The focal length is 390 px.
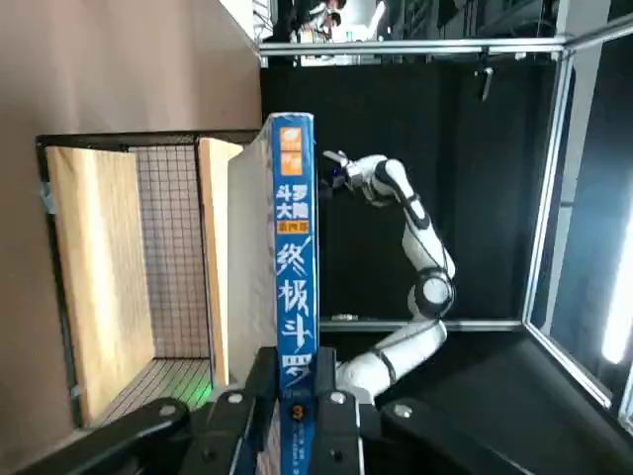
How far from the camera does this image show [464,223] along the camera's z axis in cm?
162.3

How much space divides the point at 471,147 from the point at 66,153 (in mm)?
1484

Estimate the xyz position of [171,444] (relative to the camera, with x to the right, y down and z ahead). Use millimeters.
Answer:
(-37, 51, 97)

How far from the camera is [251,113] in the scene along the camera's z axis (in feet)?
4.378

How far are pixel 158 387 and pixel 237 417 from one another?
431 millimetres

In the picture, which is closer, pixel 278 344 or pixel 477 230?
pixel 278 344

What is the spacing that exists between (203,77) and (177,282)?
498 millimetres

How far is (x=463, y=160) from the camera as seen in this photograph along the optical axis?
155.6cm

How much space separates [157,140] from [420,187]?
1.316 metres

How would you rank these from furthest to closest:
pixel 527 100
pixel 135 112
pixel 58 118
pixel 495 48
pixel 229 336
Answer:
pixel 527 100 → pixel 495 48 → pixel 135 112 → pixel 58 118 → pixel 229 336

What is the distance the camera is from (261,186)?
0.146m

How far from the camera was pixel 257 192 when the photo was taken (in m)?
0.152

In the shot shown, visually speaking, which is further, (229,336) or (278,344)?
(229,336)

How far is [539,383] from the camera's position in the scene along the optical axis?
1.338m

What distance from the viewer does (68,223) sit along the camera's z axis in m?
0.372

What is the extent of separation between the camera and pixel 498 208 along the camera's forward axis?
1600 millimetres

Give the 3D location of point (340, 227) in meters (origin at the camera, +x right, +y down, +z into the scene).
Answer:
(0.093, -0.066, 1.589)

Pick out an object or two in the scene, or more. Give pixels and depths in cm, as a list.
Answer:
- book [295,238]: 13.0 cm
